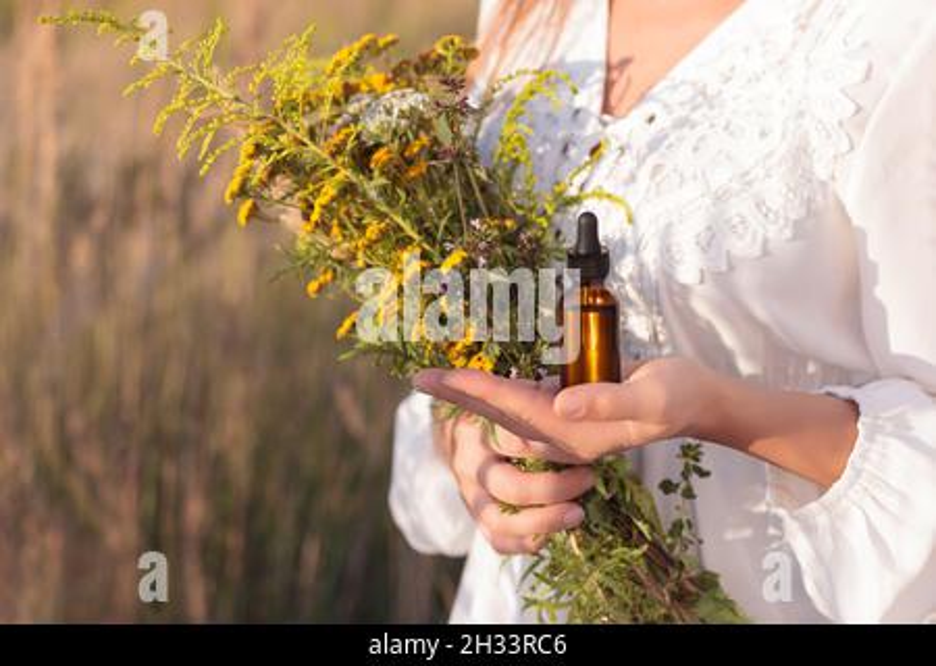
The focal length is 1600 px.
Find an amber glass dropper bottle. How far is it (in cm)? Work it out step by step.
Location: (589, 313)
Edge pixels: (589, 213), (591, 381)
Apparent size = sqrt((591 - 589)^2 + (381 - 213)^2) = 168 px
True size ≈ 9.9 cm
Distance = focal length * true size / apparent size = 1600 * 9.9 / 168 = 94.3 cm
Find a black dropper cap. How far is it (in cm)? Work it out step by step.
Location: (589, 250)
Edge pixels: (583, 213), (591, 279)
Apparent size = sqrt((591 - 583)^2 + (279 - 213)^2) = 66 px
True size ≈ 4.0 cm
Distance = focal length * true size / apparent size = 1600 * 4.0 / 66 = 97.0 cm
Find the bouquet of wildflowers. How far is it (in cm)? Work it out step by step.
Location: (423, 254)
Edge pixels: (217, 23), (710, 617)
Apparent size = sqrt((710 - 217)^2 + (617 - 23)^2) = 772 px
True size ≈ 48.6 cm
Distance = focal length * true size / apparent size = 1600 * 48.6 / 772 = 100.7 cm
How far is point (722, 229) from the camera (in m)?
1.054
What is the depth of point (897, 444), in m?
0.998
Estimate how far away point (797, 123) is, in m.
1.046
